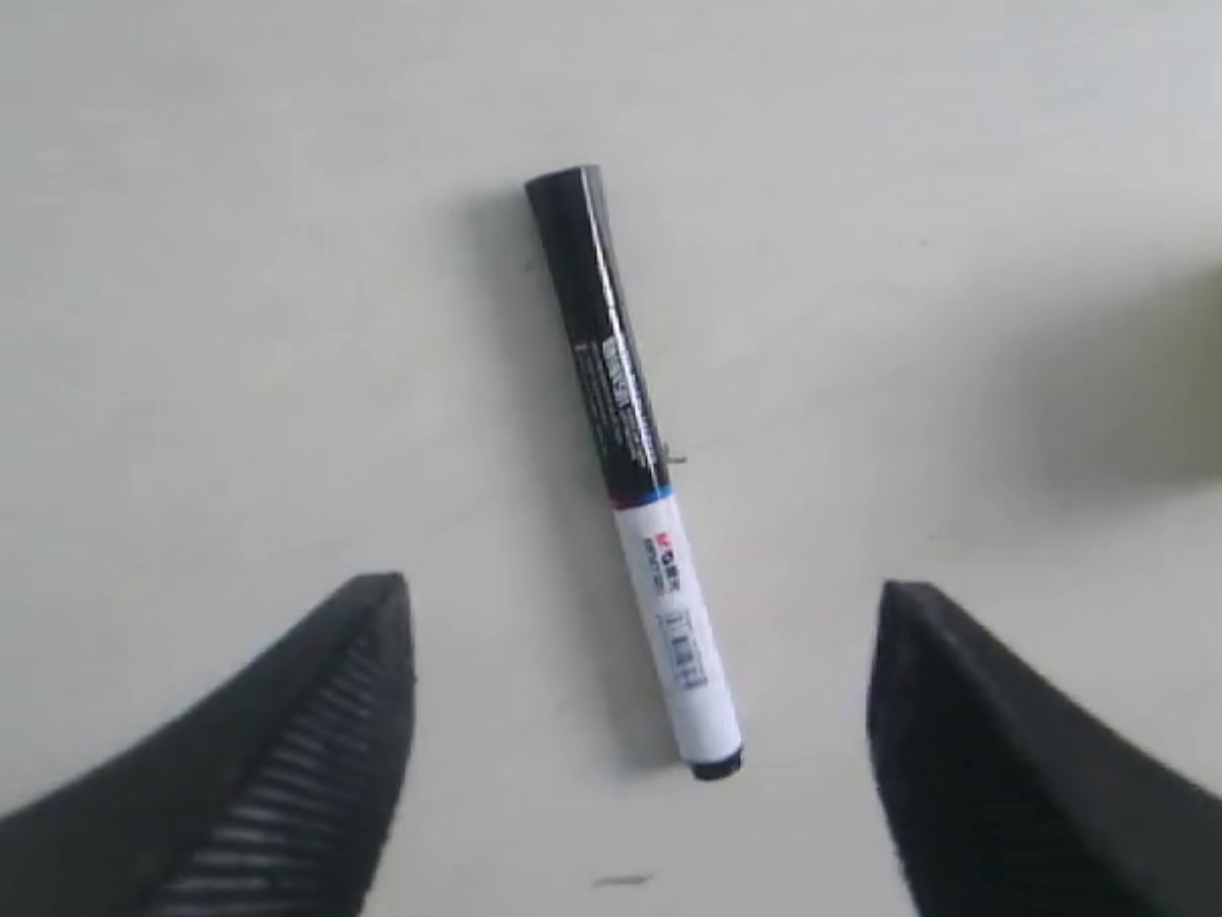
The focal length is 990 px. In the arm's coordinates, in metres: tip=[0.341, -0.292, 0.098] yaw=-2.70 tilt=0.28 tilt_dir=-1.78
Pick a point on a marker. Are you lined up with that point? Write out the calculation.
Marker: pixel (569, 203)
Spot straight below the gripper: (565, 452)
Error right in the image ~ 0.001 m
Error up in the image ~ 0.057 m
Image right, in the arm's axes = (cos(yaw), sin(yaw)) = (cos(-2.70), sin(-2.70)) = (-0.904, -0.427)
Image up, in the arm's axes = (-sin(yaw), cos(yaw)) = (0.427, -0.904)
Move = error right * image right + error up * image up = 0.001 * (-0.904, -0.427) + 0.057 * (0.427, -0.904) = (0.023, -0.052) m
Goal = tip + move = (0.341, -0.292) + (0.023, -0.052) = (0.364, -0.344) m
Length of the move = sqrt(0.023**2 + (-0.052)**2) = 0.057 m
Lined up (within 0.02 m)? 0.057 >= 0.02, so no
